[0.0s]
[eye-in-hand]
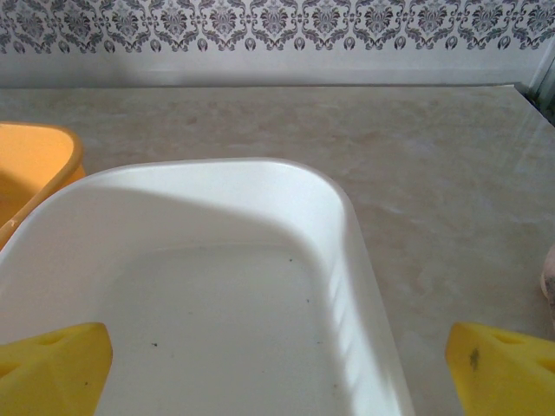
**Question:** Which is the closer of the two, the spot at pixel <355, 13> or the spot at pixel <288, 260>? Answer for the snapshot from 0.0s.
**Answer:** The spot at pixel <288, 260> is in front.

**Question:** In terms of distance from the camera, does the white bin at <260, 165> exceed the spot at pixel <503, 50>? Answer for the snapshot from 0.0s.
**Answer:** no

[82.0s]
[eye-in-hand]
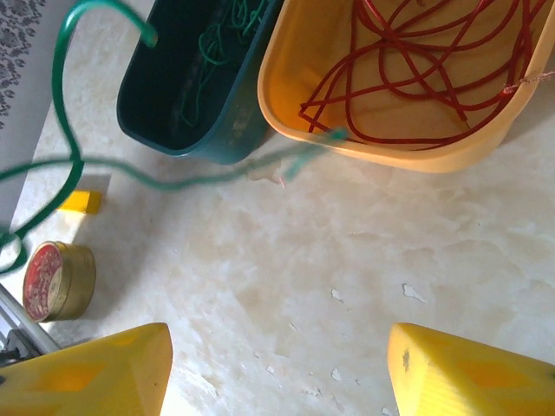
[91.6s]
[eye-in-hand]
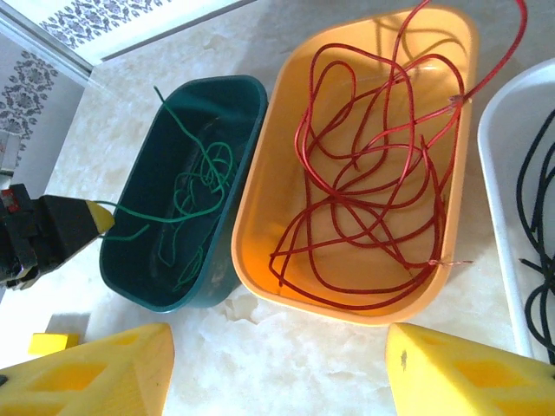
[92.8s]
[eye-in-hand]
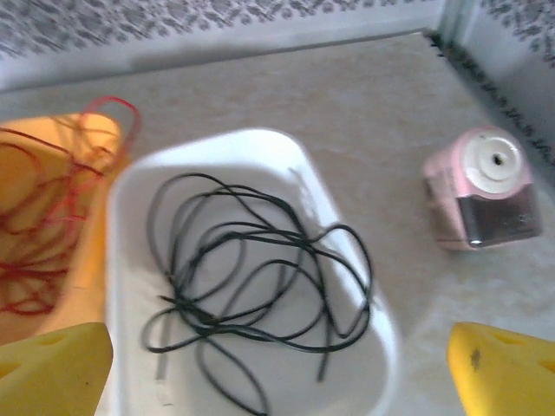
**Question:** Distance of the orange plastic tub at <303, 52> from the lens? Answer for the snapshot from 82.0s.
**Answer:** Close to 25.7 cm.

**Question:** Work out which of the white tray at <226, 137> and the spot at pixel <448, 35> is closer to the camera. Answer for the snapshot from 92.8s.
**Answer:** The white tray at <226, 137>, it seems.

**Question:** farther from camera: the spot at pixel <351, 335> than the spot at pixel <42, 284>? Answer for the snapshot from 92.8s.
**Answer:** no

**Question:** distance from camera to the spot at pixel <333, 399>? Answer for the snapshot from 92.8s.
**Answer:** I'd say 22.9 cm.

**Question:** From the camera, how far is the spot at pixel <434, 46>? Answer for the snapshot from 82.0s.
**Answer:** Looks like 23.4 cm.

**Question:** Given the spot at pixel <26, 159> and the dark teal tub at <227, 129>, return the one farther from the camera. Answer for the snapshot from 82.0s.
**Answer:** It would be the spot at pixel <26, 159>.

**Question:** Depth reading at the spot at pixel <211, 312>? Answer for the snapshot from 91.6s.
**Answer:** Depth: 34.8 cm.

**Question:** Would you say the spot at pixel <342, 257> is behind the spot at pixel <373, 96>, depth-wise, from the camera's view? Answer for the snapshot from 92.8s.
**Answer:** no

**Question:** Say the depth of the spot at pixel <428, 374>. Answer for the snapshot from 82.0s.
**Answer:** About 7.1 cm from the camera.

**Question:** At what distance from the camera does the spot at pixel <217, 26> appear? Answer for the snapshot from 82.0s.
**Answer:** 37.2 cm, roughly.

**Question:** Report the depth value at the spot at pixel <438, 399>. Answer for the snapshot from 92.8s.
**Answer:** It's 22.7 cm away.

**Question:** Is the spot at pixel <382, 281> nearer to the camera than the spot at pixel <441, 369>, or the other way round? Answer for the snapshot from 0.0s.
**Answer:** Going with the spot at pixel <441, 369>.

